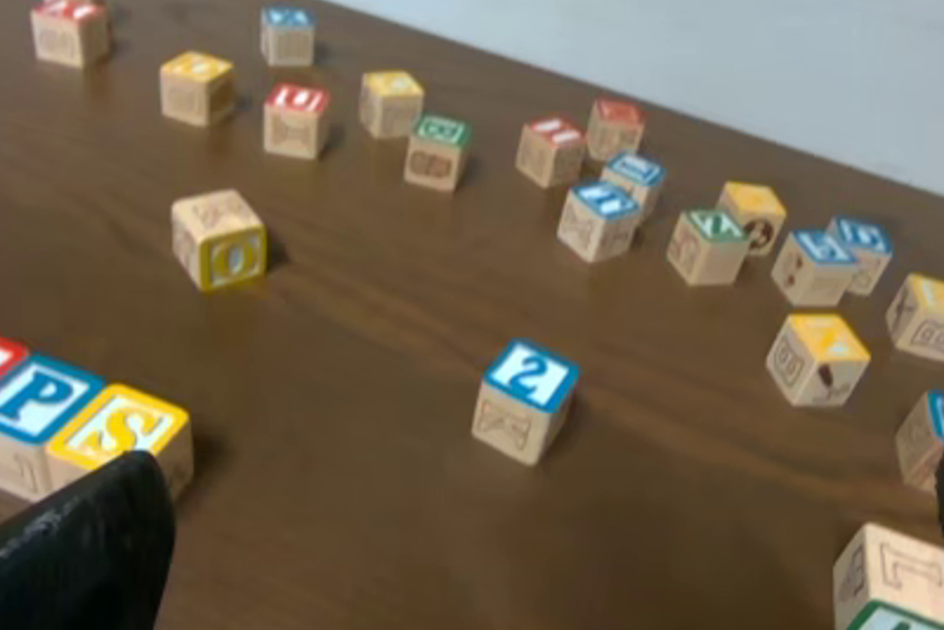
the yellow block at pixel 829,340 side relative to gripper (left/right): Right.
the cube at pixel 215,225 approach-axis distance ahead of gripper: 0.22 m.
fingertip approach offset of the yellow block at pixel 829,340: 0.23 m.
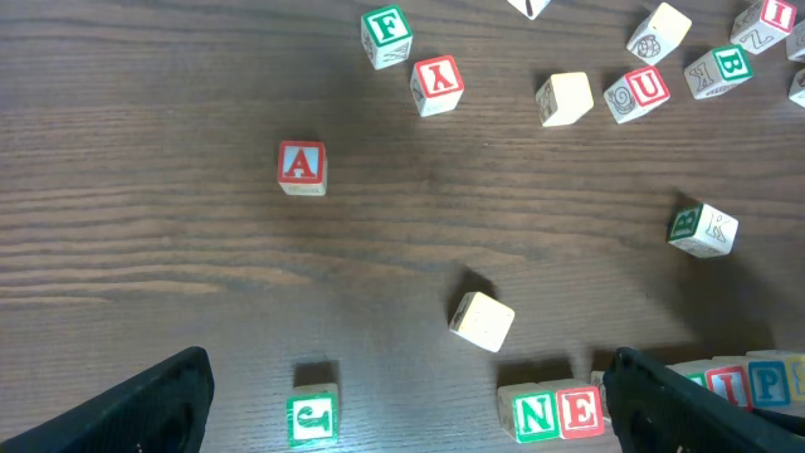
the cube at pixel 658,37 side relative to gripper (left/right): Right.
the cube at pixel 658,37 approach-axis distance ahead of gripper: 0.30 m.
fingertip approach offset of the pale block at pixel 566,102: 0.25 m.
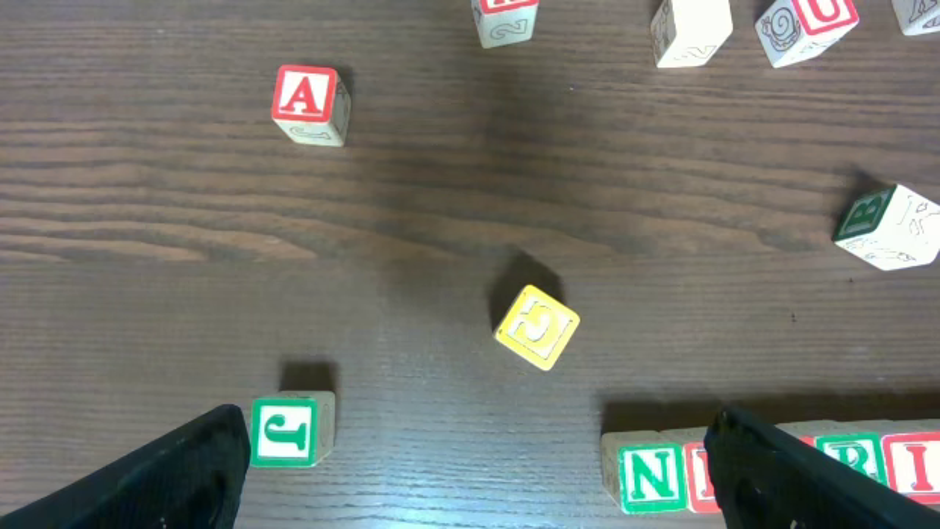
the yellow cube at pixel 536,328 side relative to gripper (left/right): Right.
the pale block at pixel 693,27 approach-axis distance ahead of gripper: 0.20 m.
fingertip approach offset of the yellow cube at pixel 536,328: 0.12 m.
